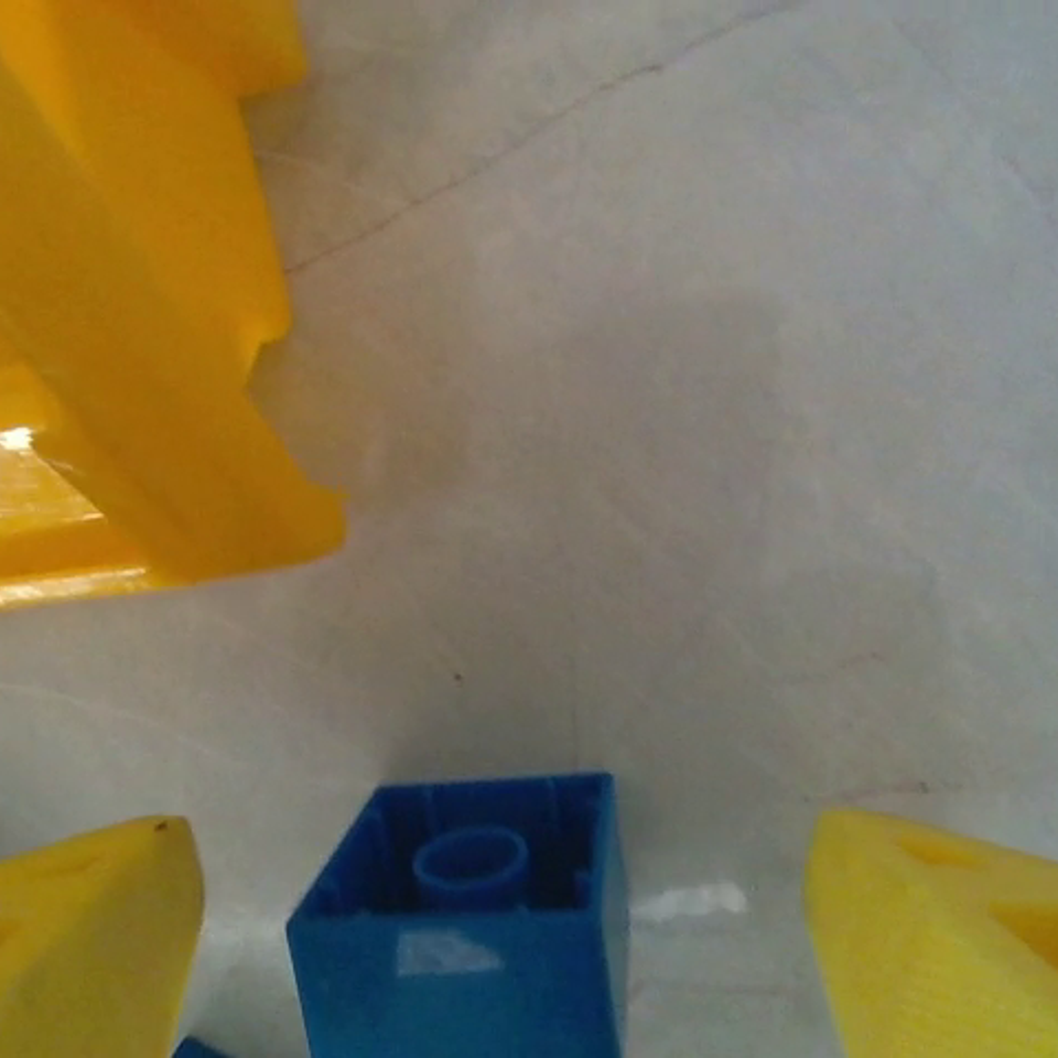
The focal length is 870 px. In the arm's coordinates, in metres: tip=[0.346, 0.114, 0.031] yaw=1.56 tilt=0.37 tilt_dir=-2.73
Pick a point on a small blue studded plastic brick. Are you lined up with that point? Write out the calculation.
Small blue studded plastic brick: pixel (452, 937)
Spot straight below the gripper: (499, 858)
Gap right in the image ≈ -0.003 m
Gap up in the image ≈ -0.002 m
Image right, in the arm's axes = (cos(yaw), sin(yaw)) = (cos(1.56), sin(1.56)) = (0.011, 1.000)
Image up, in the arm's axes = (-sin(yaw), cos(yaw)) = (-1.000, 0.011)
Move = gap right × image right + gap up × image up = -0.003 × (0.011, 1.000) + (-0.002) × (-1.000, 0.011) = (0.002, -0.003) m
New position = tip + move = (0.346, 0.114) + (0.002, -0.003) = (0.348, 0.111) m
Distance to move = √(0.002² + (-0.003)²) = 0.004 m
Lined up (within 0.02 m)? 0.004 < 0.02, so yes
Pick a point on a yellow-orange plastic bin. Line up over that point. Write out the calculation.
Yellow-orange plastic bin: pixel (78, 353)
Spot straight below the gripper: (499, 858)
Gap right in the image ≈ -0.022 m
Gap up in the image ≈ 0.051 m
Image right, in the arm's axes = (cos(yaw), sin(yaw)) = (cos(1.56), sin(1.56)) = (0.011, 1.000)
Image up, in the arm's axes = (-sin(yaw), cos(yaw)) = (-1.000, 0.011)
Move = gap right × image right + gap up × image up = -0.022 × (0.011, 1.000) + 0.051 × (-1.000, 0.011) = (-0.051, -0.021) m
New position = tip + move = (0.346, 0.114) + (-0.051, -0.021) = (0.295, 0.093) m
Distance to move = √((-0.051)² + (-0.021)²) = 0.055 m
Already lined up (within 0.02 m)? 0.055 ≥ 0.02, so no
